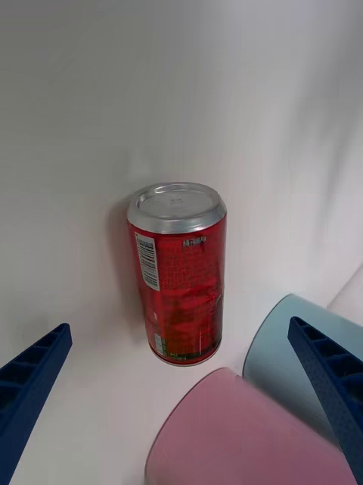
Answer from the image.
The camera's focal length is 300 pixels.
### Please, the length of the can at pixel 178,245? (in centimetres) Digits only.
11.0

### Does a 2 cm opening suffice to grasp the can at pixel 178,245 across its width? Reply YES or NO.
NO

